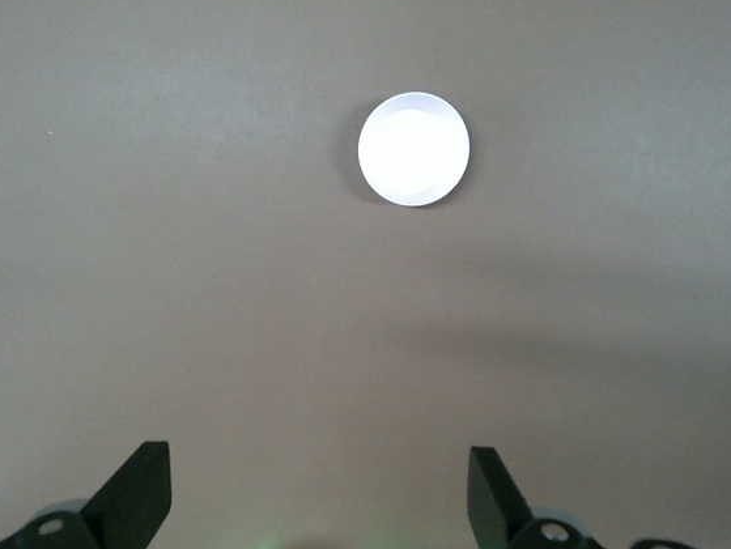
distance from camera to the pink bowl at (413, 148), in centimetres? 58.8cm from the camera.
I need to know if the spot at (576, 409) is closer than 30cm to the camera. No
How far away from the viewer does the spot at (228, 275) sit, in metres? Maybe 0.625m.
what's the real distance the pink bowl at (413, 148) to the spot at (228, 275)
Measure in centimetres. I get 27.1cm.
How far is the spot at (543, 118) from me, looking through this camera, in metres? The spot at (543, 118) sits about 0.583m away.
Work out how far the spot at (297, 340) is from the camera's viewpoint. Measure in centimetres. Estimated at 63.8cm.
